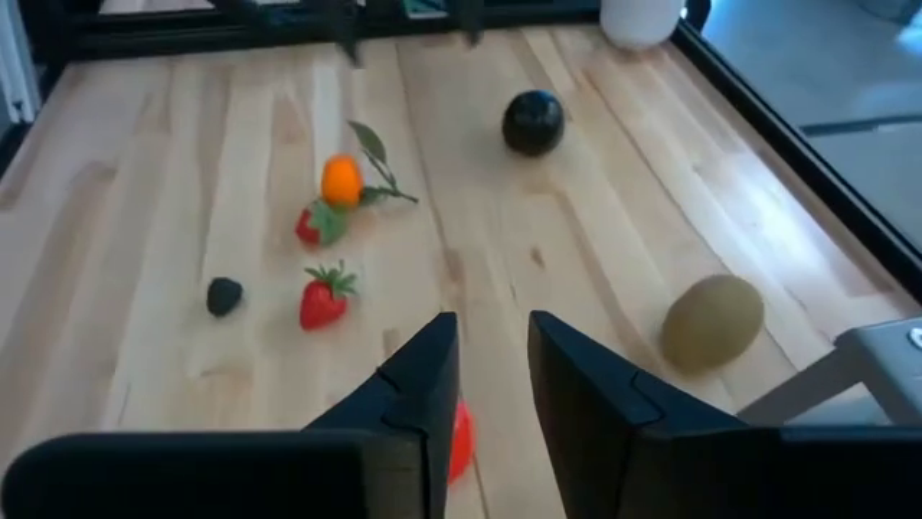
> After the brown kiwi and the strawberry at (324, 302) trade places, the brown kiwi ends up on which side of where it started in the image, right or left?
left
> Reading the photo row by row from the top, which of the dark round plum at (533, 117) or the strawberry at (324, 302) would you reach first?
the dark round plum
> Would a rightward swipe starting at the brown kiwi, as seen by the camera, head toward the strawberry at (324, 302)?
no
> To keep clear of the dark round plum, should the operator jog the gripper to the left or right, as seen in the camera image?
left
